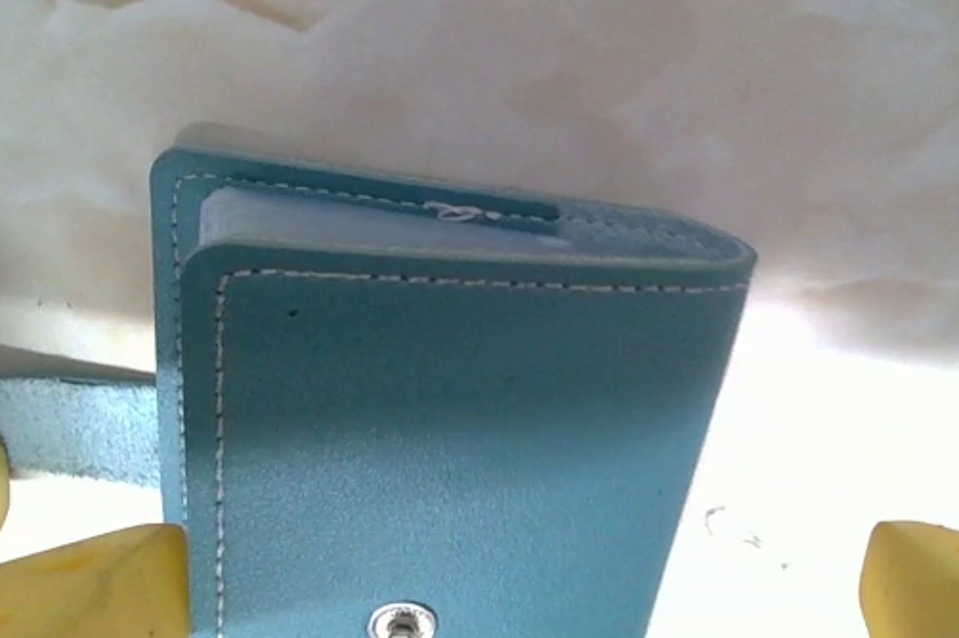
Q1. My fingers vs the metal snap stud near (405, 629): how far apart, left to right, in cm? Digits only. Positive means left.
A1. +1.6

